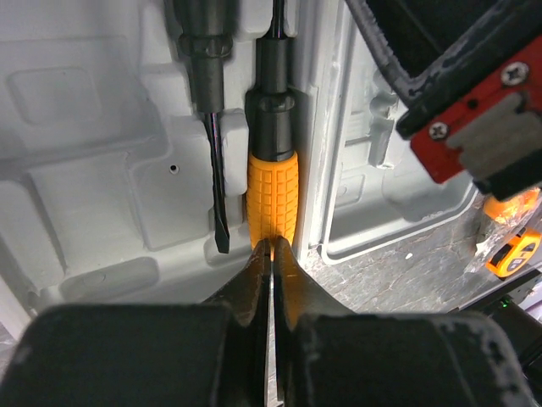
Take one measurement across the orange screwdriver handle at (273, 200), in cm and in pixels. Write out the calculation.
Actual size ~ 2.1 cm
Opposite edges: (246, 200), (297, 200)
Size in pixels = 297 - 246 = 51 px
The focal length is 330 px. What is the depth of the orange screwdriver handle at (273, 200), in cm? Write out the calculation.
Distance from the camera = focal length * actual size / size in pixels = 330 * 2.1 / 51 = 13.6 cm
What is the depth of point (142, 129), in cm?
10.8
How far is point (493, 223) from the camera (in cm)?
27.9
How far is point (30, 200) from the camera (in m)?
0.102
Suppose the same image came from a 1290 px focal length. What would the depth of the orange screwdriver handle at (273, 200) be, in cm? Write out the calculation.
Distance from the camera = focal length * actual size / size in pixels = 1290 * 2.1 / 51 = 53.1 cm
